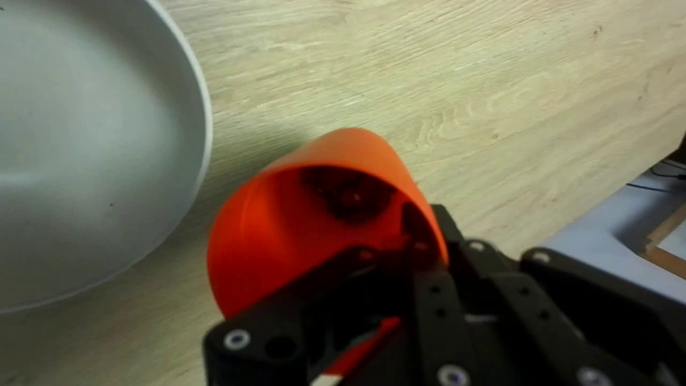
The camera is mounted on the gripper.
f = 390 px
Tell me the distance from the viewpoint to the surface at column 282, row 79. A rough figure will do. Tell me briefly.
27 cm.

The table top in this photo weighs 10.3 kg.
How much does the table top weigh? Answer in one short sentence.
The table top weighs 10.3 kg.

From the camera, how far is the surface at column 191, row 317? A rough figure will do. Tell me briefly.
Roughly 31 cm.

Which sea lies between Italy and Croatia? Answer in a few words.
The Adriatic Sea

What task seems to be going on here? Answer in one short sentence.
The gripper is holding a tilted orange cup next to a bowl, perhaps to pour from it.

Estimate depth: the bowl at column 91, row 134. A rough figure will do. Tell me briefly.
Somewhere near 21 cm.

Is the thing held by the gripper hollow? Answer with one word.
Yes

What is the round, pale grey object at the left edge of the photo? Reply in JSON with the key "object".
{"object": "bowl"}

